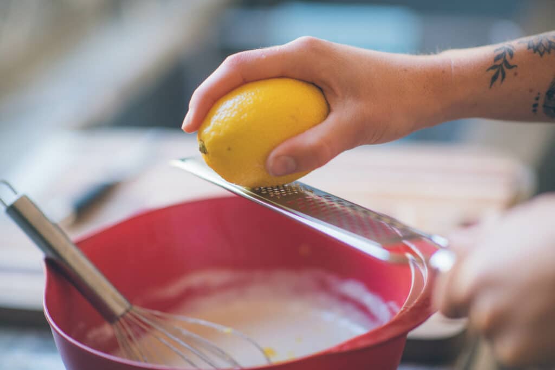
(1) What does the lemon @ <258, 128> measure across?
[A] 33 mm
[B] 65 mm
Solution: B
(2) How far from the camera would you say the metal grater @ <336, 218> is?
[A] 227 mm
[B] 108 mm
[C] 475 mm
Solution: C
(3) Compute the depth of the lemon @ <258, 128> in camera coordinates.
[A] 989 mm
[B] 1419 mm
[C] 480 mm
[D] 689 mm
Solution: C
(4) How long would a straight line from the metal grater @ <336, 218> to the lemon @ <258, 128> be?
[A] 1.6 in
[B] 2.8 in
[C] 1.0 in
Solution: B
